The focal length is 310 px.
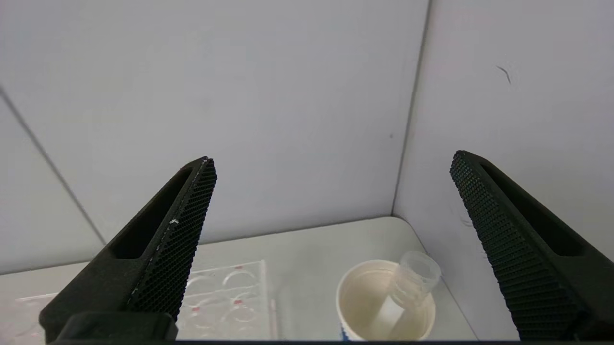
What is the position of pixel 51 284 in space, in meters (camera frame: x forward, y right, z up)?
(0.373, -0.312, -0.130)

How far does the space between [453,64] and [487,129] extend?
0.072 metres

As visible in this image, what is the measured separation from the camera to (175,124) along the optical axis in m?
0.323

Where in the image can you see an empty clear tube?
(407, 287)

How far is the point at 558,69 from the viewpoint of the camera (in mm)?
187

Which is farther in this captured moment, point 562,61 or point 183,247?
point 562,61

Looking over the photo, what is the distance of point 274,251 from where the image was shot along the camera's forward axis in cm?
40.3

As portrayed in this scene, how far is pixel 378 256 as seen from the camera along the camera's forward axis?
1.287ft

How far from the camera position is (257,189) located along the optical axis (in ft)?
1.295

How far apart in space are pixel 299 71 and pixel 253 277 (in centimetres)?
23.3

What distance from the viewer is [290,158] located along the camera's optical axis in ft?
1.234

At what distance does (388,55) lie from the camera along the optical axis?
323 mm

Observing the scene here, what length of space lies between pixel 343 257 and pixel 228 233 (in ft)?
0.524

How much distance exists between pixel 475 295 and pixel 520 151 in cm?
15.6

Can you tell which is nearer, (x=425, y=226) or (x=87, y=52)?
(x=87, y=52)

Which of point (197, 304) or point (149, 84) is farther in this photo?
point (197, 304)

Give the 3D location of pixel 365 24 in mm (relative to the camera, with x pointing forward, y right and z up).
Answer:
(300, 54, 147)

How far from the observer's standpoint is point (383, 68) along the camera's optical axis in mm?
331
